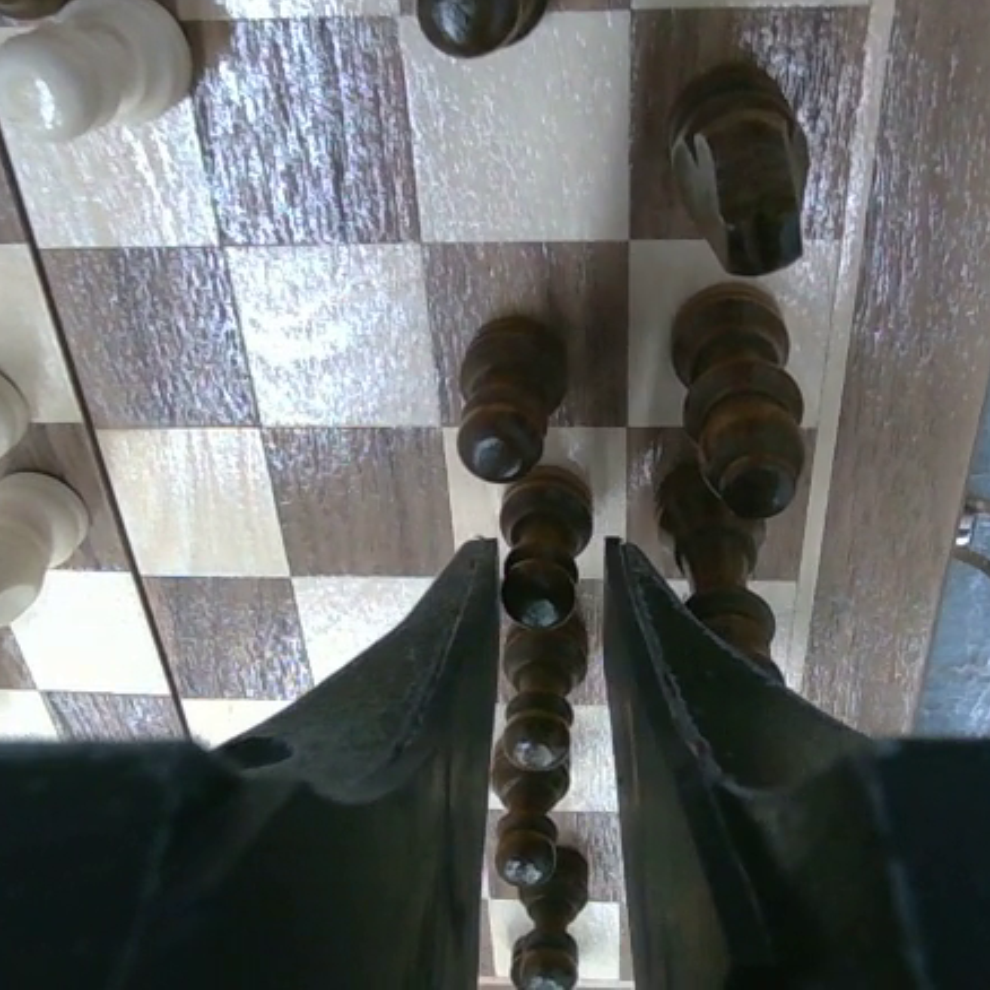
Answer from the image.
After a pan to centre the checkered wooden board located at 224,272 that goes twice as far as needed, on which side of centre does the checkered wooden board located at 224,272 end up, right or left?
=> Right.
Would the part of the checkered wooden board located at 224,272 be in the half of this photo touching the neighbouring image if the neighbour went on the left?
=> Yes.
